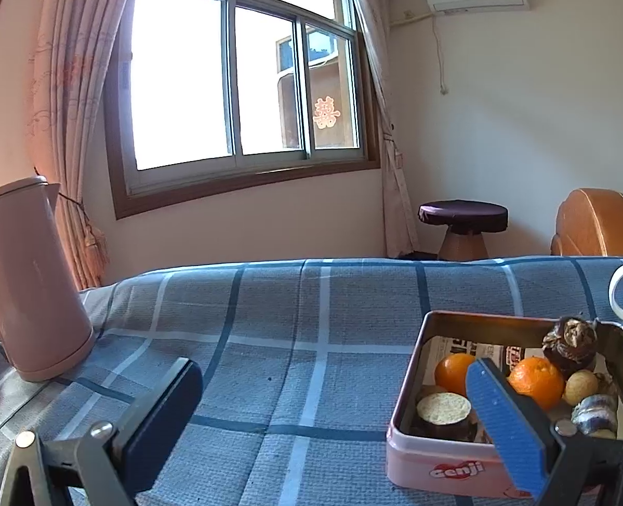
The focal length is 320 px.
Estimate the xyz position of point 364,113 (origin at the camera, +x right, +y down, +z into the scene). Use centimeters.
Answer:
(36.7, -100.9, 211.6)

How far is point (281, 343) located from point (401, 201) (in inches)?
84.85

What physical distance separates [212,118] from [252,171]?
32.5 centimetres

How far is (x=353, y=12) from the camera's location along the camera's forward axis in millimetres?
1899

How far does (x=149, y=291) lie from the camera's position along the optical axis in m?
0.379

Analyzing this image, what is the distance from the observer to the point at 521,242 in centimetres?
204.7

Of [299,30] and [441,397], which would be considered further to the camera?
[299,30]

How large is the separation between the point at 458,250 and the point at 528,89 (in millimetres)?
1352

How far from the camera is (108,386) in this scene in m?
0.250

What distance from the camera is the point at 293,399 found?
239 millimetres

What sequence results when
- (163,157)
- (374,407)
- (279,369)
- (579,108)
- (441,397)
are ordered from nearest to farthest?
1. (441,397)
2. (374,407)
3. (279,369)
4. (163,157)
5. (579,108)

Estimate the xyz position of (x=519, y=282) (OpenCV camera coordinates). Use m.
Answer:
(0.228, 0.030, 0.296)

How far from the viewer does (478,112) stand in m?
1.978

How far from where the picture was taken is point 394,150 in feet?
7.314

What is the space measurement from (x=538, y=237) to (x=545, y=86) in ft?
3.781

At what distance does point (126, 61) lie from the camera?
884 mm

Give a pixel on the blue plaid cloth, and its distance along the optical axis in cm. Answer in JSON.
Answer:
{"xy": [290, 383], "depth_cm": 26.0}

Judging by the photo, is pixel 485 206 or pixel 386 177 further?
pixel 386 177
